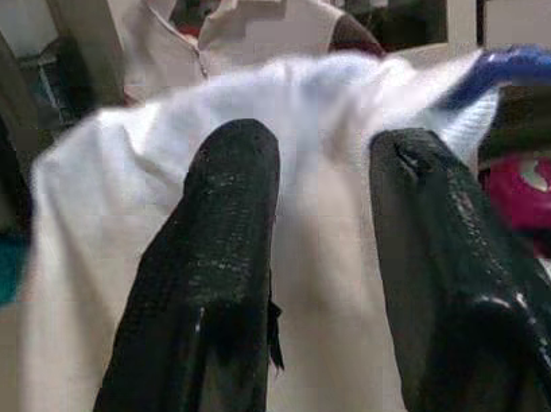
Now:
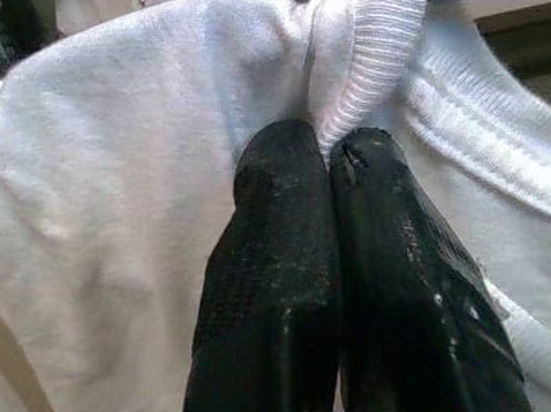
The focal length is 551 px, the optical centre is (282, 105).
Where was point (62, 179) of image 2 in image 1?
hidden
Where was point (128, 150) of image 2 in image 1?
hidden
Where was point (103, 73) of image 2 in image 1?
hidden
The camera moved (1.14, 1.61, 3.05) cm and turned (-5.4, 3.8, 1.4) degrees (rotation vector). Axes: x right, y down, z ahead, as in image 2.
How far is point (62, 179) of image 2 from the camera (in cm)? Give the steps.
In image 1: hidden, so can't triangulate
Depth ≈ 10.3 cm
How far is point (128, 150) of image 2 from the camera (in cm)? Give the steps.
In image 1: hidden, so can't triangulate
Depth ≈ 10.1 cm
